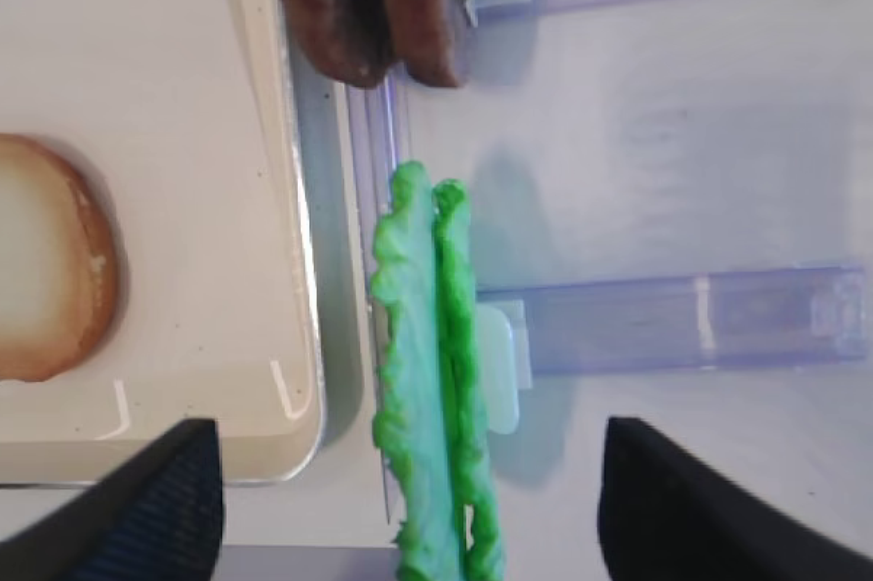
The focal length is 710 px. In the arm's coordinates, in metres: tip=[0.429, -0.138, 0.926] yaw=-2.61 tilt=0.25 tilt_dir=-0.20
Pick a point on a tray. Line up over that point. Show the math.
Tray: pixel (161, 90)
Spot straight below the gripper: (428, 423)
Error right in the image ≈ -0.123 m
Error up in the image ≈ 0.077 m
Image right, in the arm's axes = (cos(yaw), sin(yaw)) = (cos(-2.61), sin(-2.61)) = (-0.862, -0.507)
Image up, in the arm's axes = (-sin(yaw), cos(yaw)) = (0.507, -0.862)
Move = error right × image right + error up × image up = -0.123 × (-0.862, -0.507) + 0.077 × (0.507, -0.862) = (0.145, -0.004) m
Goal = tip + move = (0.429, -0.138) + (0.145, -0.004) = (0.574, -0.142) m
Length of the move = √(0.145² + (-0.004)²) = 0.145 m
Lined up before moving (within 0.02 m)? 0.145 ≥ 0.02, so no
